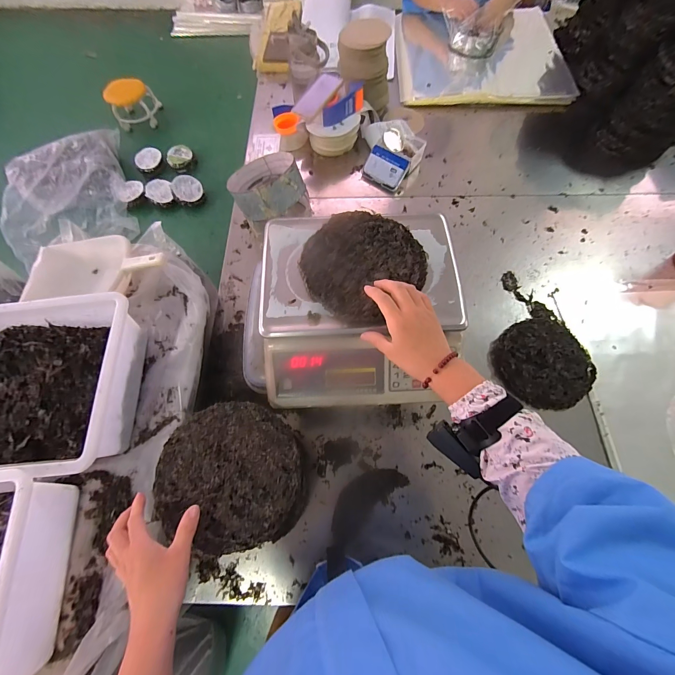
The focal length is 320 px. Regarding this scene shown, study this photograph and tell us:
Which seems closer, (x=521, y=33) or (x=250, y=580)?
(x=250, y=580)

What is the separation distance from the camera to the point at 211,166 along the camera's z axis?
6.524 feet

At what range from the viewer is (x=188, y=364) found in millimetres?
617

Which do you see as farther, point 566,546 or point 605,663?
point 566,546

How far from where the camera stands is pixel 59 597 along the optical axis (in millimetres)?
452

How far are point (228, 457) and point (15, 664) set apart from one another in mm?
335

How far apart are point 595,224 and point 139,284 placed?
124.1cm

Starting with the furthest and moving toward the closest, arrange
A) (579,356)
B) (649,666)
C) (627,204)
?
1. (627,204)
2. (579,356)
3. (649,666)

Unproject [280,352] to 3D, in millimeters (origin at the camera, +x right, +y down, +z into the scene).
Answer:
(-94, 25, 516)

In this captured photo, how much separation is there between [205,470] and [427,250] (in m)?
0.494

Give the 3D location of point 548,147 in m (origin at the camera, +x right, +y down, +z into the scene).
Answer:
(0.936, -0.844, 1.401)

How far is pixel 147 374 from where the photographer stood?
0.597 metres

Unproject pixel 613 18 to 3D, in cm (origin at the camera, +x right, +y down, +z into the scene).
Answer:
(93.9, -108.7, 107.8)

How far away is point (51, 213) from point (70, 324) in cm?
161.1

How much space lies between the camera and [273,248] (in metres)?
0.549

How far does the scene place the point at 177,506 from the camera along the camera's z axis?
436mm

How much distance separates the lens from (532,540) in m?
0.284

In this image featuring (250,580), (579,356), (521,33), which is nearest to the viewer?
(250,580)

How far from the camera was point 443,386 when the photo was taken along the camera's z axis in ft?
1.205

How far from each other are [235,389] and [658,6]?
5.412 feet

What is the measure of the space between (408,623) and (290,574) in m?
0.486

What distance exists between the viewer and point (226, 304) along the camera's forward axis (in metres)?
0.839

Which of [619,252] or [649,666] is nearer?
[649,666]
